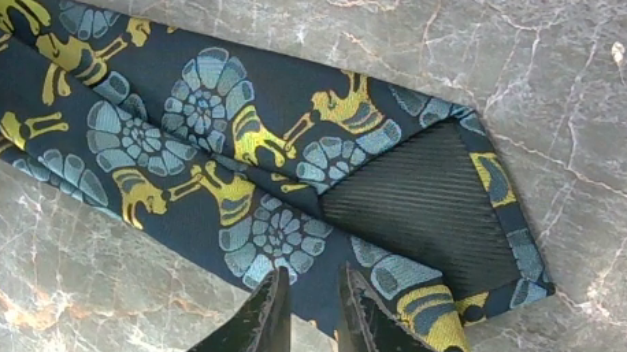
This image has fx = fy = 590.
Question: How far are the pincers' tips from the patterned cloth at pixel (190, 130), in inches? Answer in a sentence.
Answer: The straight-line distance between the gripper tips and the patterned cloth at pixel (190, 130) is 3.2 in.

